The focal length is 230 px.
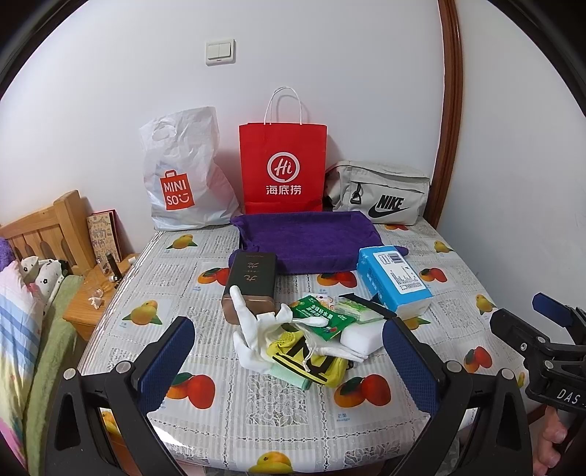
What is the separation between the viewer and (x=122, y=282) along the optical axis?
1.351 feet

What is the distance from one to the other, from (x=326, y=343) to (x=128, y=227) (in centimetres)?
86.5

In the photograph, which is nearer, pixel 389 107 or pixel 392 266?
pixel 392 266

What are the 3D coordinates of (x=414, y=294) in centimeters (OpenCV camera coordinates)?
(21.5, 6.8, 34.1)

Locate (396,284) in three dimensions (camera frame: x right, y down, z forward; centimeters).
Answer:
(18.8, 5.2, 35.9)

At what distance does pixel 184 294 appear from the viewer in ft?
1.319

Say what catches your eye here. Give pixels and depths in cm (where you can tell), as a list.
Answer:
- dark tin box [251, 286]: 34.5 cm
- grey Nike bag [381, 190]: 60.5 cm
- white sponge block [363, 337]: 28.1 cm
- wooden nightstand [80, 309]
- white Miniso bag [183, 176]: 47.4 cm
- purple towel [308, 242]: 55.6 cm

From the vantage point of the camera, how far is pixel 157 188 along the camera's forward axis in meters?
0.501

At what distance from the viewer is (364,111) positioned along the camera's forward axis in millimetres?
592

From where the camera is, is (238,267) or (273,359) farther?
(238,267)

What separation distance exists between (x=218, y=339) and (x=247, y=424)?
14.5 centimetres

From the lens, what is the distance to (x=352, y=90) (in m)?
0.551

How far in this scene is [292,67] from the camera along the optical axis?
0.500m

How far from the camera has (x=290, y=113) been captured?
0.589 m

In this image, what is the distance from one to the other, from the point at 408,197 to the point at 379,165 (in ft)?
0.445

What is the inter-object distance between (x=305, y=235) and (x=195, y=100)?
539mm

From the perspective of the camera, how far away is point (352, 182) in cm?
61.8

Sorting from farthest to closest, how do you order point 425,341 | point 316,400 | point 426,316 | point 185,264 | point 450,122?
point 450,122, point 185,264, point 426,316, point 425,341, point 316,400
